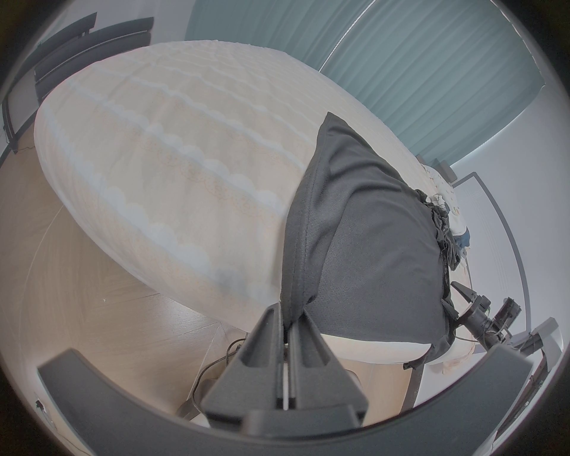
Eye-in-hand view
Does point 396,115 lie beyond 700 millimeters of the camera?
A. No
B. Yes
B.

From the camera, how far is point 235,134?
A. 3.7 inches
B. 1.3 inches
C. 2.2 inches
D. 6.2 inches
D.

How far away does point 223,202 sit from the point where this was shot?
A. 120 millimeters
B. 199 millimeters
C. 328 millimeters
A.

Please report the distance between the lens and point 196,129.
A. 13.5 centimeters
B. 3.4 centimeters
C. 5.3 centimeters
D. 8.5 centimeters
A.

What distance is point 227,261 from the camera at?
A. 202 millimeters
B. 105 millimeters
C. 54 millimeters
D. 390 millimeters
B.

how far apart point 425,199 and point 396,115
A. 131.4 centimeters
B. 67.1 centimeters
A.

